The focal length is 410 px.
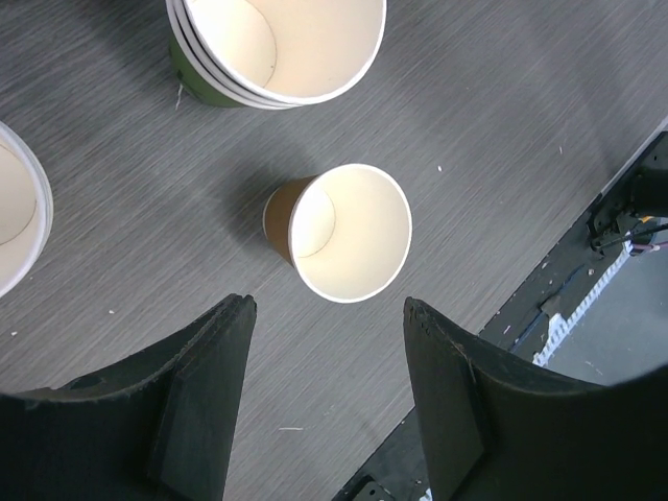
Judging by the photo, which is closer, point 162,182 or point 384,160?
point 162,182

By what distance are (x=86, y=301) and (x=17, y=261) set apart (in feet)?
0.398

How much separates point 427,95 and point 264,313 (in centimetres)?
24.4

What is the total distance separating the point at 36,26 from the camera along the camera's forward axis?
237 millimetres

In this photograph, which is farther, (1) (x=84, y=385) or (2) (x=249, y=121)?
(2) (x=249, y=121)

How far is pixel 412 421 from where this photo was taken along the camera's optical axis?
0.441 metres

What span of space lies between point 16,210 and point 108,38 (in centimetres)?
12.0

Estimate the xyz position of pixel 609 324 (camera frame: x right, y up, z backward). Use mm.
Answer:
(402, -105, -595)

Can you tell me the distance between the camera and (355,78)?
0.597 ft

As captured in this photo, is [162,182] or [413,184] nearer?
[162,182]

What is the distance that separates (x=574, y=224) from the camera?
515 mm

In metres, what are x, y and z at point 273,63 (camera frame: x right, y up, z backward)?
(-0.040, 0.124, -0.266)

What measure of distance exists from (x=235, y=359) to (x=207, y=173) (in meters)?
0.203

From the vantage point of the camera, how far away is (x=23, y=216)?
0.802ft

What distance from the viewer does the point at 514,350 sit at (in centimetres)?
49.8

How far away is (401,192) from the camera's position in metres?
0.267

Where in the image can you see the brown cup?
(350, 235)

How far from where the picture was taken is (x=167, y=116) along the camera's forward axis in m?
0.278
